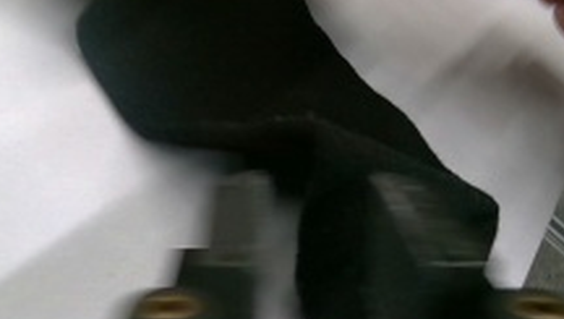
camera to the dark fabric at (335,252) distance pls The dark fabric at (335,252) sits about 13.3 centimetres away.
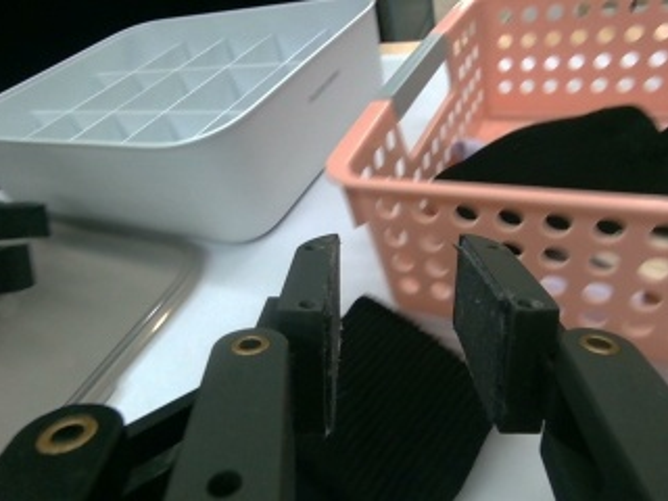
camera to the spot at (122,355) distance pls The spot at (122,355) sits about 24.8 centimetres away.
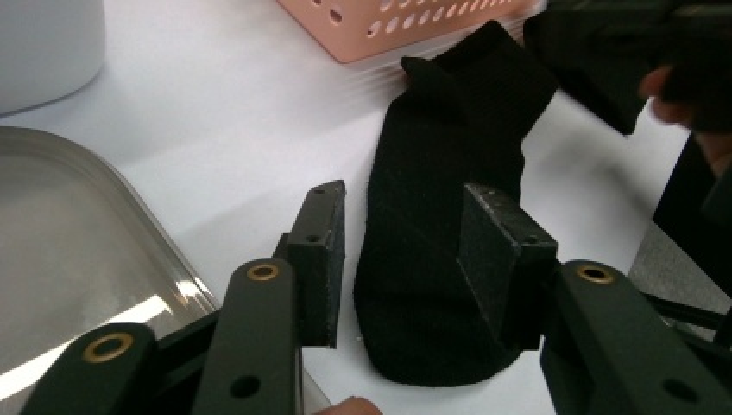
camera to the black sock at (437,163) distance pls The black sock at (437,163) sits about 18.0 centimetres away.
